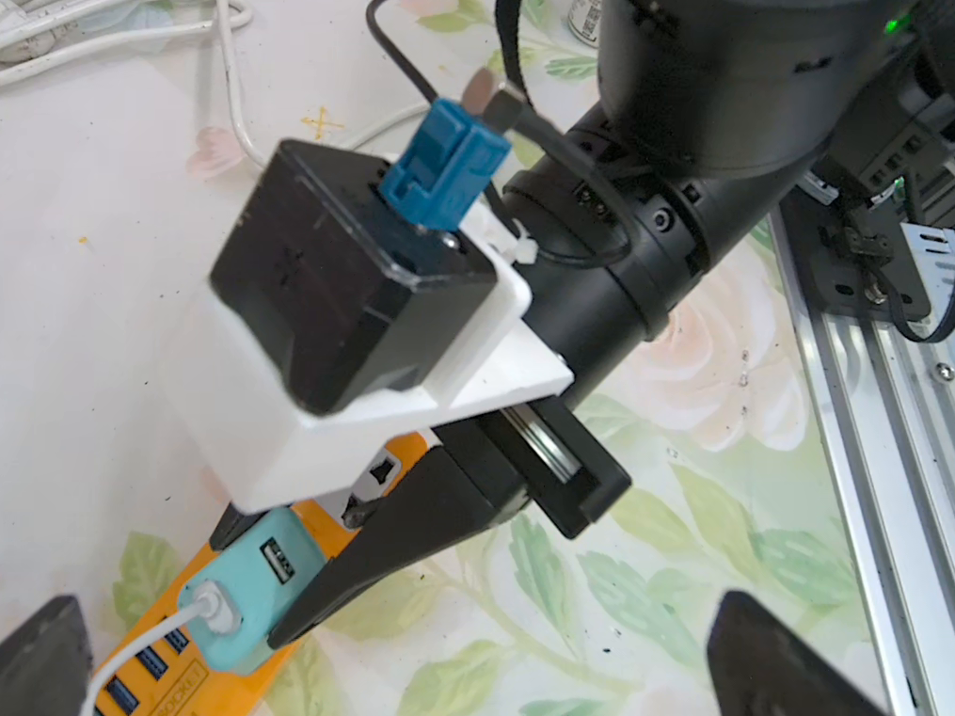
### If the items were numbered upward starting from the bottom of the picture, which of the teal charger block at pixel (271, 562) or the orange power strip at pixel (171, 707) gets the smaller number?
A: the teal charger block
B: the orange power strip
B: the orange power strip

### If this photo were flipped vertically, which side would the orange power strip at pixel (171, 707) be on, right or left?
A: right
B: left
B: left

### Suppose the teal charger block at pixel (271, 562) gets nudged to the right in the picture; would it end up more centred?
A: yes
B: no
A: yes

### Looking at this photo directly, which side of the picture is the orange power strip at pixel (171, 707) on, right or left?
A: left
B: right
A: left

